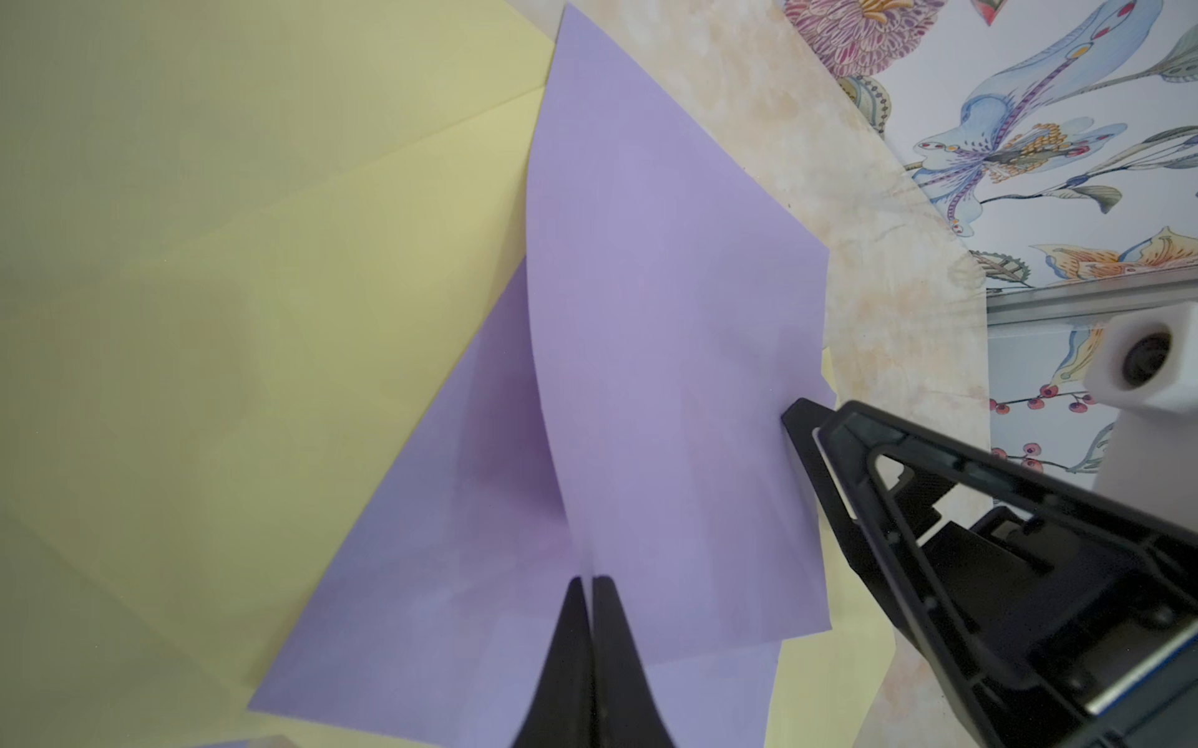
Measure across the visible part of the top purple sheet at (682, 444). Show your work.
Real size ≈ 20.9 cm
Endpoints: (674, 102), (687, 656)
Apparent size = √((687 - 674)² + (656 - 102)²) = 554 px
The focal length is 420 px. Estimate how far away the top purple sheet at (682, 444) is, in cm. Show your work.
Depth = focal length × real size / apparent size = 420 × 20.9 / 554 = 15.8 cm
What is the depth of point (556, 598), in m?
0.132
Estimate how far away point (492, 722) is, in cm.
11.9
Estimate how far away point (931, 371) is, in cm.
35.6
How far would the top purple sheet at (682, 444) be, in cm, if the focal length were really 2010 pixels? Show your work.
Depth = focal length × real size / apparent size = 2010 × 20.9 / 554 = 75.8 cm
